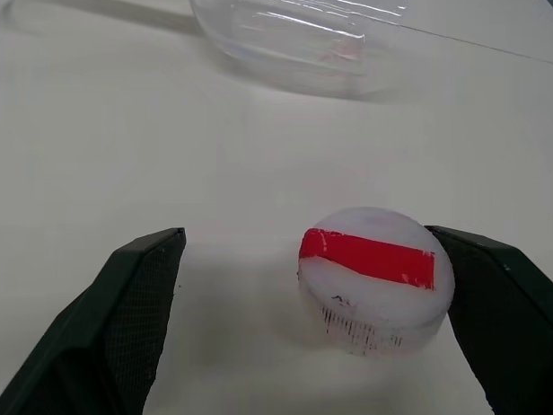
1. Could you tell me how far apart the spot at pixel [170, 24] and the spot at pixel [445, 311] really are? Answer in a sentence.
That's roughly 18.0 cm.
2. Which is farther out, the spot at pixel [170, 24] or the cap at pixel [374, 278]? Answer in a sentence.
I'd go with the spot at pixel [170, 24].
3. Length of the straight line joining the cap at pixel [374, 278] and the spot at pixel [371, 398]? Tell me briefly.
Just about 3.2 cm.
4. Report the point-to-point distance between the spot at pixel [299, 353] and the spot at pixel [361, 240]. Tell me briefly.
Around 3.7 cm.
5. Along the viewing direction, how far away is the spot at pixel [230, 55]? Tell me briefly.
Close to 18.0 cm.
